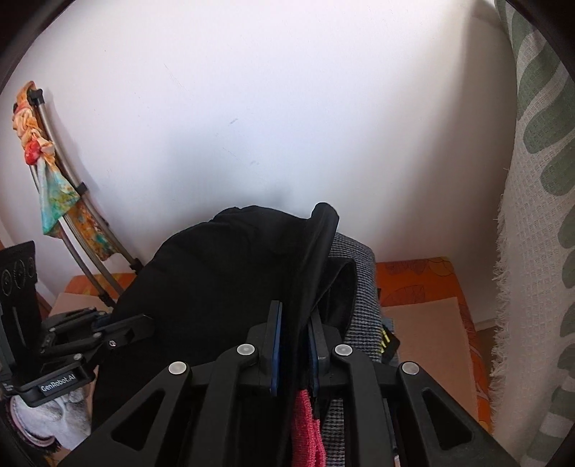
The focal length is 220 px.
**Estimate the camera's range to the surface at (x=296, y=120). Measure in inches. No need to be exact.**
It's 8 in away.

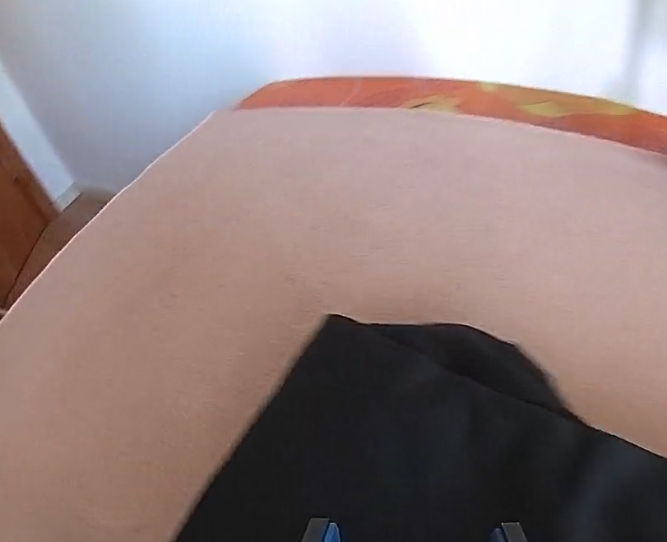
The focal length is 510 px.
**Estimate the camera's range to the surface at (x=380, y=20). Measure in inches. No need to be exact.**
It's 18 in away.

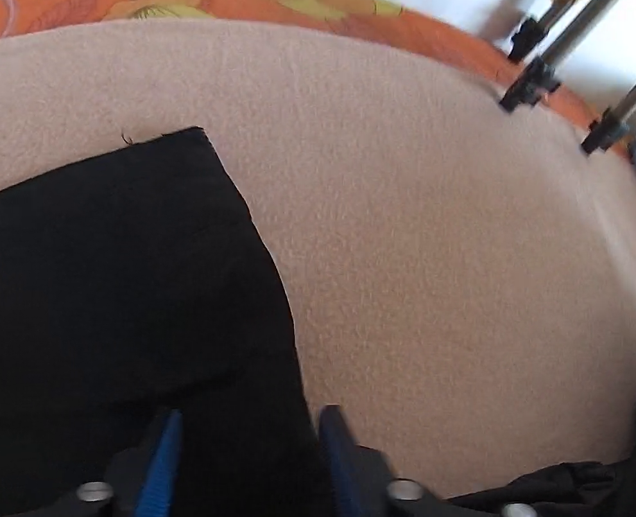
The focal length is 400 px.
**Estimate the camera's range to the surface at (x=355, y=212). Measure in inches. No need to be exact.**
It's 6 in away.

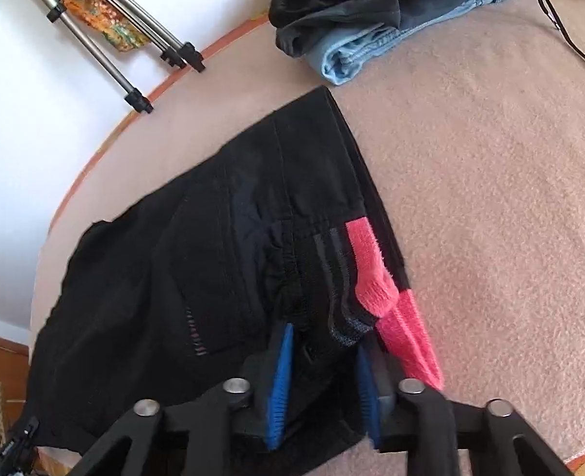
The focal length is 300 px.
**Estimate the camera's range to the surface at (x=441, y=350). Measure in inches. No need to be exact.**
It's 4 in away.

